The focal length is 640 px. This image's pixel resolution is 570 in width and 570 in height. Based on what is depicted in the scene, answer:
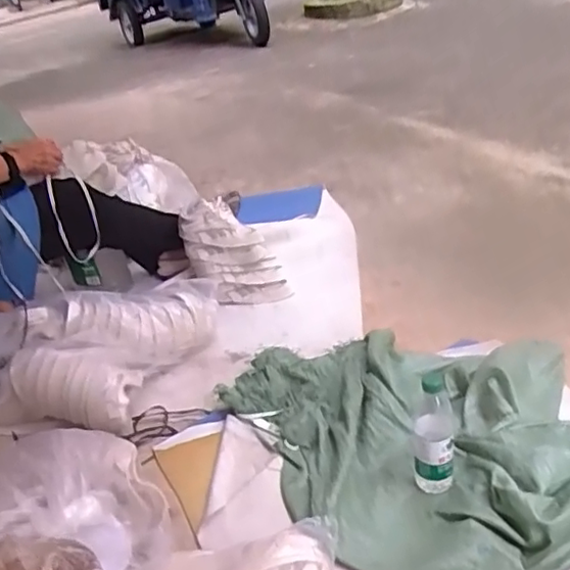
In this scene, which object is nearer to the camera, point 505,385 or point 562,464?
point 562,464

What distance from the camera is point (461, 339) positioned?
1.399 metres

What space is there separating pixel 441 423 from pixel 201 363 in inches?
23.86

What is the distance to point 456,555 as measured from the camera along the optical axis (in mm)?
930

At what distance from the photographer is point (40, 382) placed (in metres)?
1.307

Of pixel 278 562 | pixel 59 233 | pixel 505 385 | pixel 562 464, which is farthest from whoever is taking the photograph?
pixel 59 233

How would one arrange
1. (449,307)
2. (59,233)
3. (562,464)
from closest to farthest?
(562,464), (449,307), (59,233)

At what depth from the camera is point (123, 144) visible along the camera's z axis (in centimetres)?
202.2

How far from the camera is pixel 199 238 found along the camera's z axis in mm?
1641

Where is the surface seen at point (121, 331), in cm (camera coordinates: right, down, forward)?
(-35.4, 10.0, 136.3)

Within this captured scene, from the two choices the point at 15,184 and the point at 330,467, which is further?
the point at 15,184

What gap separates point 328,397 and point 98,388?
452 millimetres

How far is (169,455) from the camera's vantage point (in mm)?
1235

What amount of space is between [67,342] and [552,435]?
3.115 feet

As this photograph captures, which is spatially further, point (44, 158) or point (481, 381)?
point (44, 158)

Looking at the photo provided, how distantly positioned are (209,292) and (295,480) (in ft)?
1.853

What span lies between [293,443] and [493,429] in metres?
0.353

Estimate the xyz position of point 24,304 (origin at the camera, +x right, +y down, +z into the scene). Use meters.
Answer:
(-0.627, 0.047, 1.512)

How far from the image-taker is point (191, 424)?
1286 millimetres

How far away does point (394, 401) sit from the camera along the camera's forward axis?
1203 mm

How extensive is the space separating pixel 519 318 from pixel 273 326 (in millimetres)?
548

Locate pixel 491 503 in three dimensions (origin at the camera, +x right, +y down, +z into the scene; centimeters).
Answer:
(31.8, 33.5, 97.8)

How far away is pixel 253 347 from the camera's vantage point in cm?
147.8
